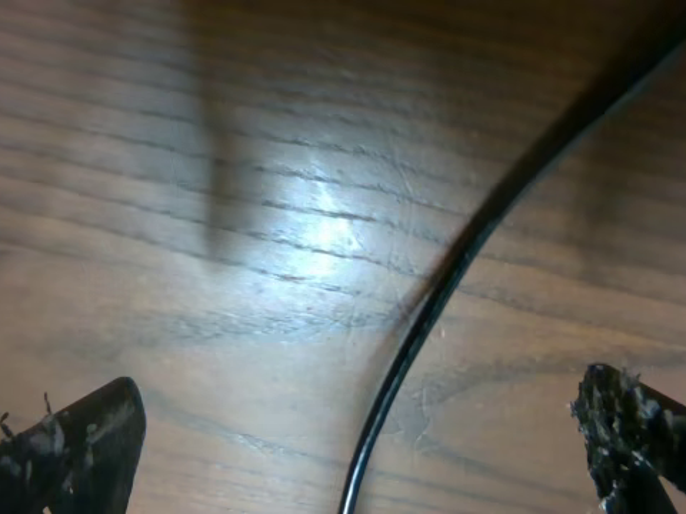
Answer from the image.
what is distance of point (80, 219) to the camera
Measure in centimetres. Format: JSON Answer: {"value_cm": 11.7}
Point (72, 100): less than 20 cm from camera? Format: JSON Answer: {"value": true}
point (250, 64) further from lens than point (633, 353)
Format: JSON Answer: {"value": false}
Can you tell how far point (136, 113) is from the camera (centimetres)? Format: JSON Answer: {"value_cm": 10.2}
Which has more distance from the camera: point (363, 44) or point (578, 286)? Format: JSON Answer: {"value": "point (578, 286)"}
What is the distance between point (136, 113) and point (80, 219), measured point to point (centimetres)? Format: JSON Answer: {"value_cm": 3.4}
